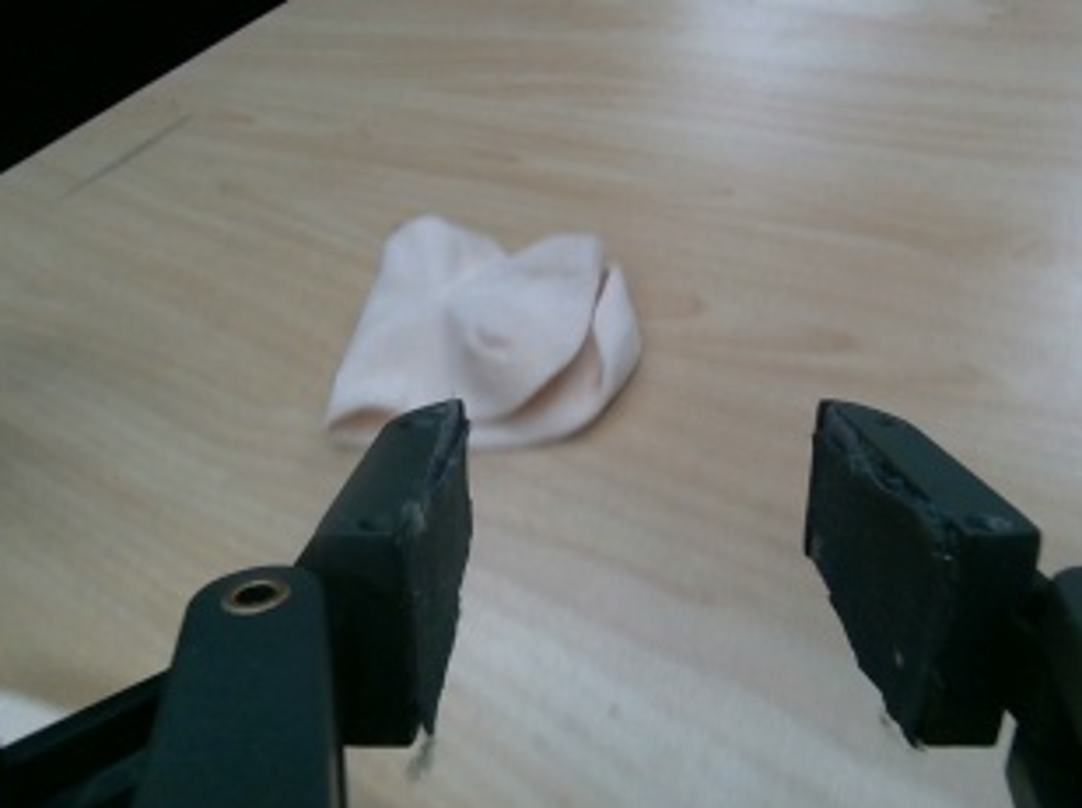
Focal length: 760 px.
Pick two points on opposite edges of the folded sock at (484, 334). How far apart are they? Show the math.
True size ~ 9.3 cm
Edge pixels: (353, 331), (637, 338)
Apparent size = sqrt((637 - 353)**2 + (338 - 331)**2) = 284 px
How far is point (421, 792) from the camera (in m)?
0.16
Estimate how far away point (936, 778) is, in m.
0.15
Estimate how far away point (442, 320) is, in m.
0.24
